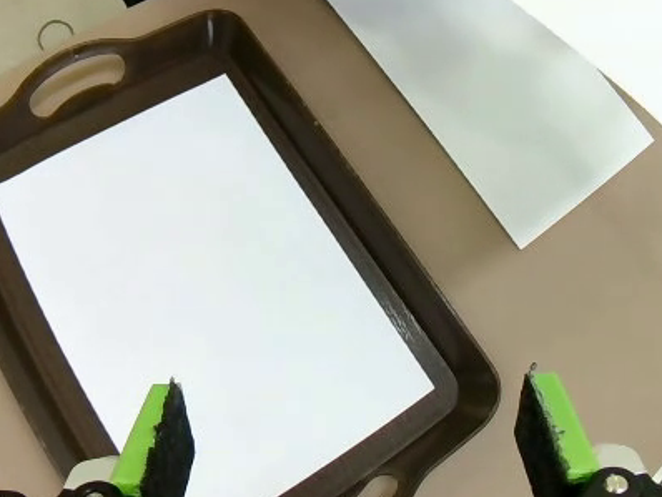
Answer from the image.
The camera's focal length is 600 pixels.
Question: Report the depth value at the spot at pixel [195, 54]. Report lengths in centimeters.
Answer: 47.4 cm

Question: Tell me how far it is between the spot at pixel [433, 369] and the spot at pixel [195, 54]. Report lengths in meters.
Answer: 0.316 m

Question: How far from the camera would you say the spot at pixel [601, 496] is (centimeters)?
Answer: 8.9 cm

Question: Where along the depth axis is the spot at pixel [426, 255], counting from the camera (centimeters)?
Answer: 46.2 cm

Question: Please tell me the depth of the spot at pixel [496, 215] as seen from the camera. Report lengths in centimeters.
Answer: 48.4 cm

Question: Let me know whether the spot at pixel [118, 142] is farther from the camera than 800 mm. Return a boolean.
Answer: false

